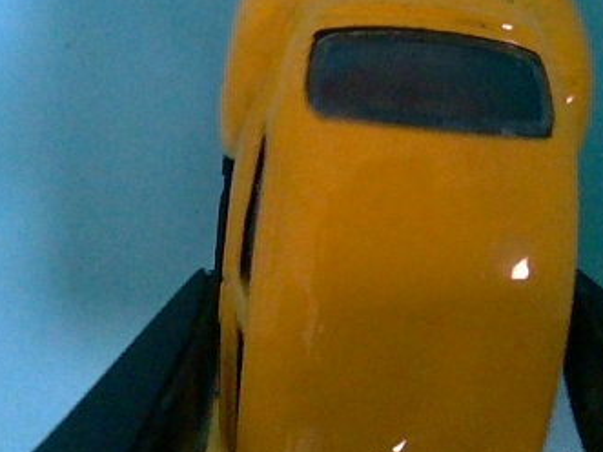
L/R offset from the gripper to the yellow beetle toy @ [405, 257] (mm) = right by 1
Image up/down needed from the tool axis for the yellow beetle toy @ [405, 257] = up
